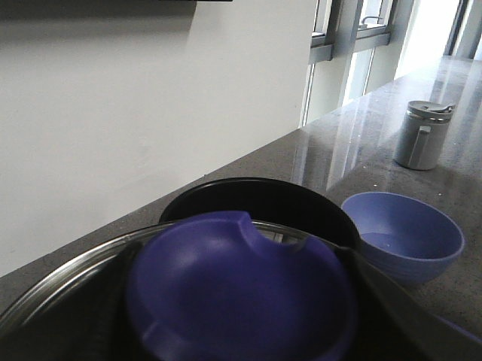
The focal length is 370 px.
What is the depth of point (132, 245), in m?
0.101
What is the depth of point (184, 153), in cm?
60.3
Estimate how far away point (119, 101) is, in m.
0.468
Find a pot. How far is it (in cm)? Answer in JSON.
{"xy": [256, 198], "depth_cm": 40.1}
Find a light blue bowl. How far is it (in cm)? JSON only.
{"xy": [403, 234], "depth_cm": 53.1}
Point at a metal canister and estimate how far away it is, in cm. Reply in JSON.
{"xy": [423, 135], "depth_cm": 72.0}
